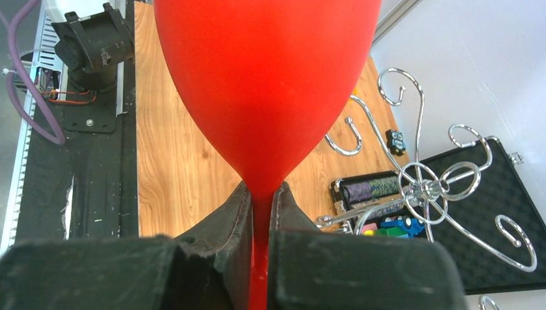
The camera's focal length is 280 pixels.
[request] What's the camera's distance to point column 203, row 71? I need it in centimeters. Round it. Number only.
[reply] 8
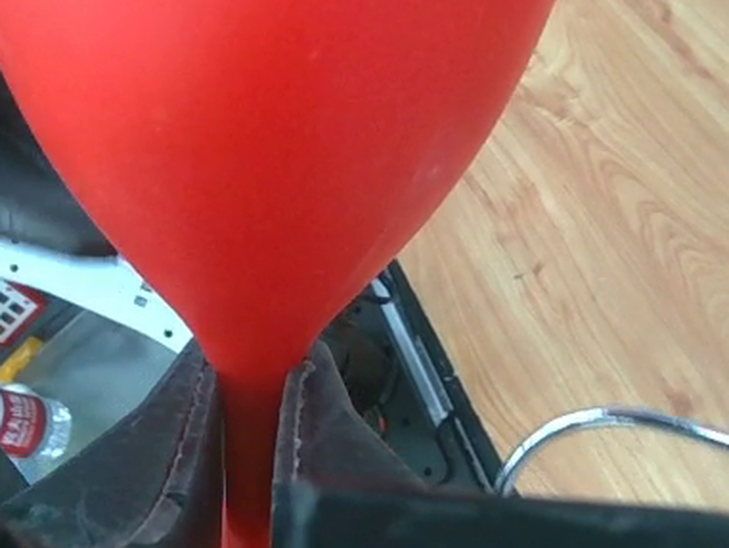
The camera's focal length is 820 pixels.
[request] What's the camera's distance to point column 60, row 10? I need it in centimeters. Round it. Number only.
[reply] 8
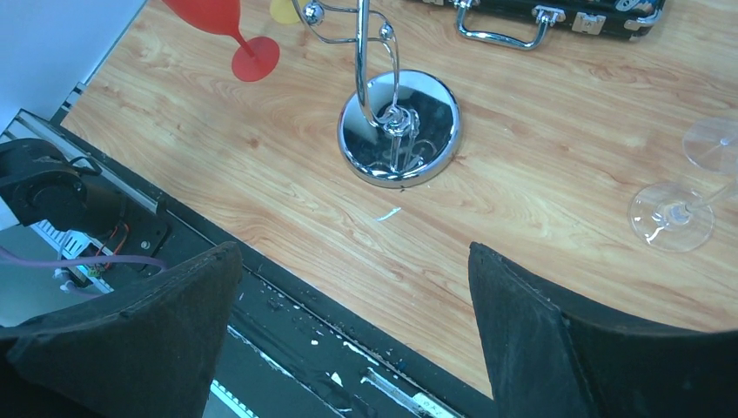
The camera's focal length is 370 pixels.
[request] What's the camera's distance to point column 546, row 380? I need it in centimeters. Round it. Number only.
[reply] 8
